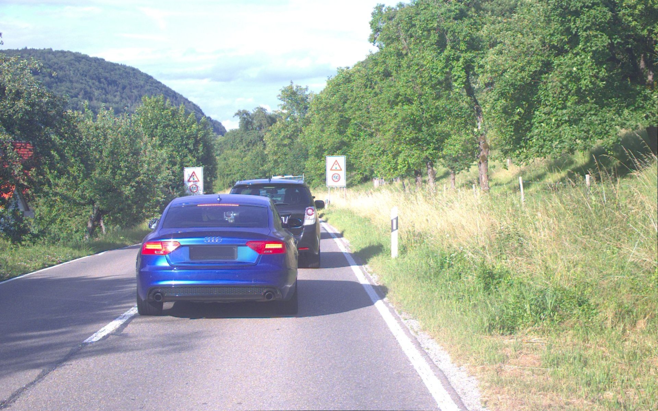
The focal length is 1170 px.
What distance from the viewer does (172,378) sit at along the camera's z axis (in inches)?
360

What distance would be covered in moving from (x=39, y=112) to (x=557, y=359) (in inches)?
1088

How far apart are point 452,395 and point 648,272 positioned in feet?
16.9

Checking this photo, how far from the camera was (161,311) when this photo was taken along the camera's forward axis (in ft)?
43.0

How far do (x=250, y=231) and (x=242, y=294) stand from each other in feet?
2.32

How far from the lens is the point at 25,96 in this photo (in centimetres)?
3330

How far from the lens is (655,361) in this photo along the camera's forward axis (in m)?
9.75

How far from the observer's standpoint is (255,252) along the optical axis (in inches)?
494

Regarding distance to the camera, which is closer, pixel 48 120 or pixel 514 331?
pixel 514 331

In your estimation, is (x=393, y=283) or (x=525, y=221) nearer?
(x=393, y=283)

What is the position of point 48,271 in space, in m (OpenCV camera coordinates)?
(-5.13, 1.29, 21.68)

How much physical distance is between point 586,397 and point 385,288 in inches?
367

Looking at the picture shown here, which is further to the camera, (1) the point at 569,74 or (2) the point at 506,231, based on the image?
(1) the point at 569,74

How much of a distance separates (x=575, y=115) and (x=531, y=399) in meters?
22.9

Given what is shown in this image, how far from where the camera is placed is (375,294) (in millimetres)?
16297

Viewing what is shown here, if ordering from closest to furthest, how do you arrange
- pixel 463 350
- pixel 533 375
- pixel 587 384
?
pixel 587 384, pixel 533 375, pixel 463 350

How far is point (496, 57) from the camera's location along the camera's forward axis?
35262 millimetres

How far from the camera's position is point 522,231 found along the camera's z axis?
1916 cm

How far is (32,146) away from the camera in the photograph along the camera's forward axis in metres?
35.8

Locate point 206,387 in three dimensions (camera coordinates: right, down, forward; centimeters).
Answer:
(-90, 139, 880)

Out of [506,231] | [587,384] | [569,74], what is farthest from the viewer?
[569,74]

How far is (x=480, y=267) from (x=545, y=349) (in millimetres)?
4949

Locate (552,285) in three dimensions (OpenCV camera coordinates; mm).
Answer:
(2631, 968, 13657)
